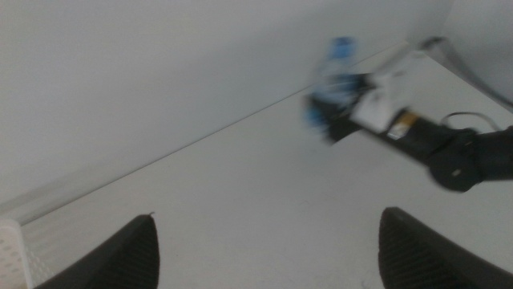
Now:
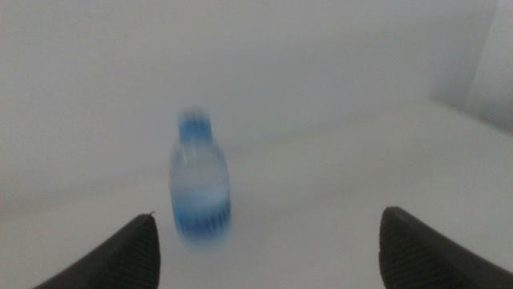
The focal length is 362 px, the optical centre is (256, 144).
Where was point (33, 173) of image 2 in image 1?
[74, 158]
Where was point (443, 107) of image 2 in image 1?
[415, 37]
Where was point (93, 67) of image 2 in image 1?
[112, 73]
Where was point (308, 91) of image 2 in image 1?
[294, 49]
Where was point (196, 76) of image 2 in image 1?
[198, 59]
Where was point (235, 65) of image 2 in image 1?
[230, 43]
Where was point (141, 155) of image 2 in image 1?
[157, 127]
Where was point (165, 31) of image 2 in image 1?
[169, 31]
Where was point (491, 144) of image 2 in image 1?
[450, 82]
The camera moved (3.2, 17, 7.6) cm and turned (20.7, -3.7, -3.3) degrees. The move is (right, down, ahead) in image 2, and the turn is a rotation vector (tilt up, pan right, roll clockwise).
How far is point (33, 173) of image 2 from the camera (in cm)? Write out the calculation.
Same point in image 1: (74, 158)
Lens distortion: small
Without the rotation = (74, 158) rotated by (-20.7, 3.7, 3.3) degrees = (85, 283)
Disparity in y = 283 - 173 = 110 px
Pixels from centre = 283 - 144 = 139 px
Depth = (focal length × move down - pixels from centre × move ahead) / disparity = (362 × 17 - 139 × 7.6) / 110 = (6154 - 1056.4) / 110 = 5097.6 / 110 = 46.3 cm
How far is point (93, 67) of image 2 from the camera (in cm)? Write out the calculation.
Same point in image 1: (112, 73)
Lens distortion: small
Without the rotation = (112, 73) rotated by (-20.7, 3.7, 3.3) degrees = (140, 198)
Disparity in y = 198 - 67 = 131 px
Pixels from centre = 198 - 144 = 54 px
Depth = (focal length × move down - pixels from centre × move ahead) / disparity = (362 × 17 - 54 × 7.6) / 131 = (6154 - 410.4) / 131 = 5743.6 / 131 = 43.8 cm
